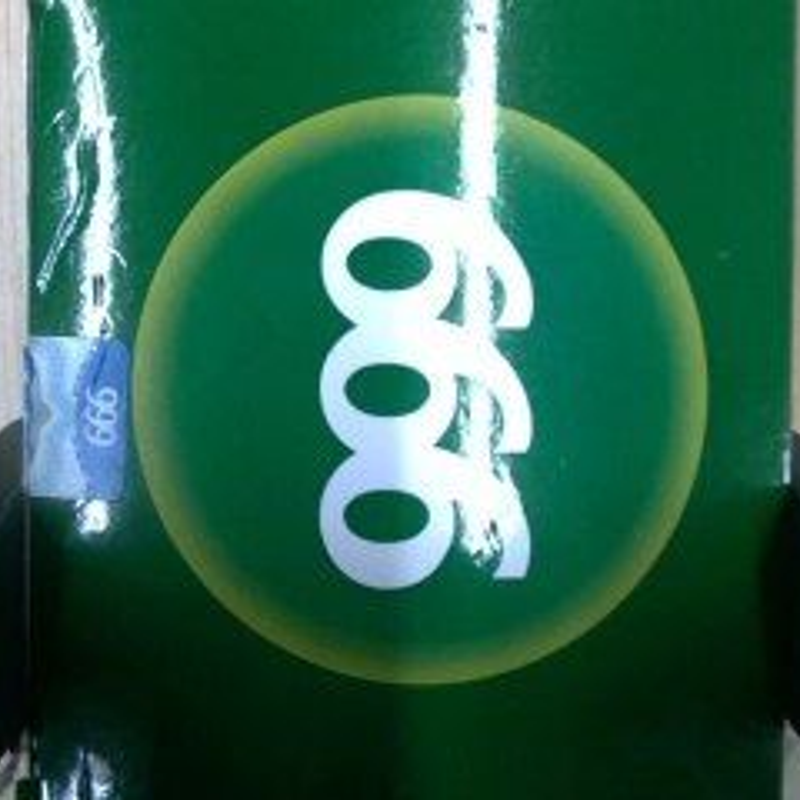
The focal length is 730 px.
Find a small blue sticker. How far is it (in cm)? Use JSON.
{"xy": [75, 415], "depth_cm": 7.4}
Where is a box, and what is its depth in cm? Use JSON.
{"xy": [411, 381], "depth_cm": 7.3}
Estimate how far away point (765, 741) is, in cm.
7.7
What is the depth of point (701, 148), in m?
0.073
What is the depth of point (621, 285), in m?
0.074
